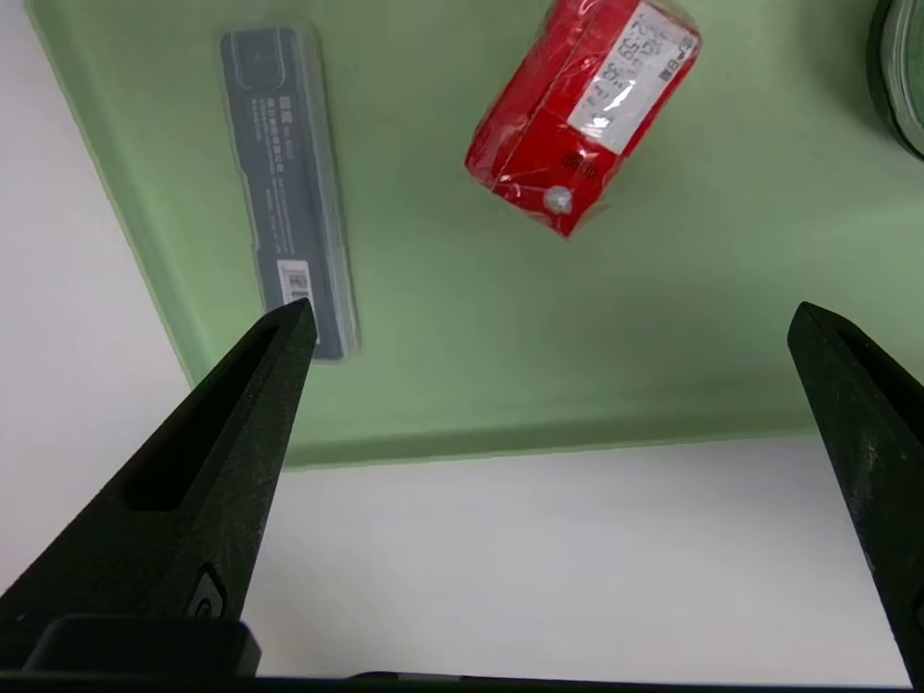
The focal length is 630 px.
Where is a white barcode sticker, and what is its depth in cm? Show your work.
Position in the image: (655, 44)
Endpoints: (605, 61), (660, 96)
Size in pixels = √((660 − 605)² + (96 − 61)²) = 65 px
Real size ≈ 1.2 cm
Distance from the camera = focal length × real size / size in pixels = 630 × 1.2 / 65 = 11.6 cm
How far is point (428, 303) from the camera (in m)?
0.25
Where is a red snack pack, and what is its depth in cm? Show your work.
Position in the image: (603, 68)
Endpoints: (523, 61), (642, 135)
Size in pixels = √((642 − 523)² + (135 − 61)²) = 140 px
Real size ≈ 2.8 cm
Distance from the camera = focal length × real size / size in pixels = 630 × 2.8 / 140 = 12.6 cm
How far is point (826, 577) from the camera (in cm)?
25.1
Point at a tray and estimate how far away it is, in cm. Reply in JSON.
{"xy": [591, 340], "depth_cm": 23.9}
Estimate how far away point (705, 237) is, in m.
0.21
